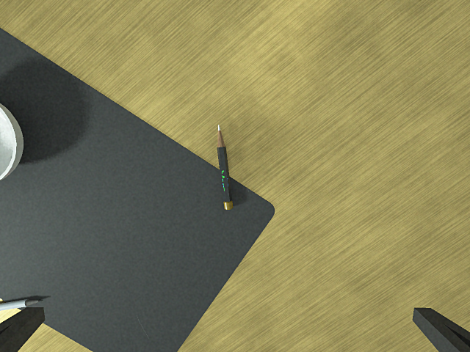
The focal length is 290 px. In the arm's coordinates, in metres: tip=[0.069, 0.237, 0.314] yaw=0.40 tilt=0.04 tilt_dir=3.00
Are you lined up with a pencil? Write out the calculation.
Pencil: at (224, 171)
Going straight down, the gripper lands at: (239, 176)
Offset right in the image ≈ -0.017 m
Offset up in the image ≈ 0.006 m
Image right, in the arm's axes = (cos(yaw), sin(yaw)) = (cos(0.40), sin(0.40)) = (0.921, 0.389)
Image up, in the arm's axes = (-sin(yaw), cos(yaw)) = (-0.389, 0.921)
Move = offset right · image right + offset up · image up = -0.017 · (0.921, 0.389) + 0.006 · (-0.389, 0.921) = (-0.018, -0.001) m
Goal = tip + move = (0.069, 0.237) + (-0.018, -0.001) = (0.051, 0.236) m
Length of the move = √((-0.018)² + (-0.001)²) = 0.018 m
Lined up (within 0.02 m)? 0.018 < 0.02, so yes
